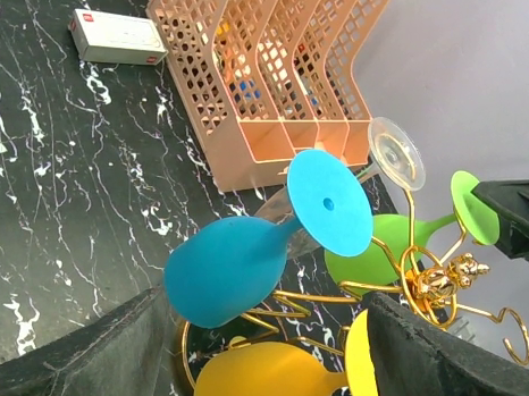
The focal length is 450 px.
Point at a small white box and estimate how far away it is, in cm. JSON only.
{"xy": [105, 36], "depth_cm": 57.1}
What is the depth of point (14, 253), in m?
0.441
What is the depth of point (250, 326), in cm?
56.3
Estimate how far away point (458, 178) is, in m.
0.410
